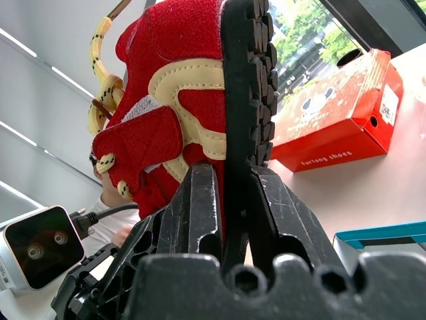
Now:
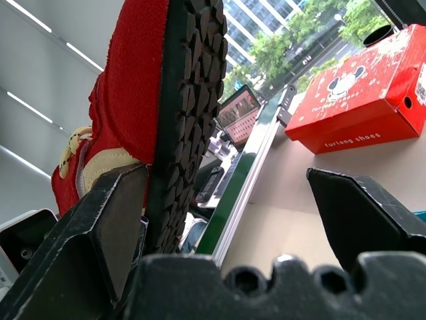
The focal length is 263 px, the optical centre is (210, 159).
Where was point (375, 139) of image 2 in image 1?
[347, 157]
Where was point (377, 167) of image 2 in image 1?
[350, 184]
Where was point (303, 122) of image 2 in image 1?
[279, 141]
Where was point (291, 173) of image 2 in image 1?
hidden
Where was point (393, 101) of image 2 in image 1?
[359, 121]
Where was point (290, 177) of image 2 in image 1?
hidden
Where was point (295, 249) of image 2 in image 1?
hidden
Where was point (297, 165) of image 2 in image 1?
hidden
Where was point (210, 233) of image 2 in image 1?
hidden
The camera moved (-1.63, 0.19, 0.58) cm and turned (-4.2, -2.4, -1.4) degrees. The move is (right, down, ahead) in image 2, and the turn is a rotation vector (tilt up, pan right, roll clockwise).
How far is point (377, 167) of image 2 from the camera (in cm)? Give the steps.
Match in image 1: (350, 184)
Lens distortion: small
Without the rotation = (350, 184) rotated by (4.2, 2.4, 1.4) degrees = (363, 169)
Disparity in x = 363 - 377 = -14 px
Pixels from centre = 363 - 210 = 153 px
Depth = (focal length * move right - pixels from centre * move ahead) / disparity = (263 * (-1.63) - 153 * 0.58) / (-14) = (-428.69 - 88.74) / (-14) = -517.43 / (-14) = 37.0 cm
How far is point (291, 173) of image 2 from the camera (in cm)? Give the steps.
Match in image 1: hidden, so can't triangulate
Depth ≈ 53.5 cm
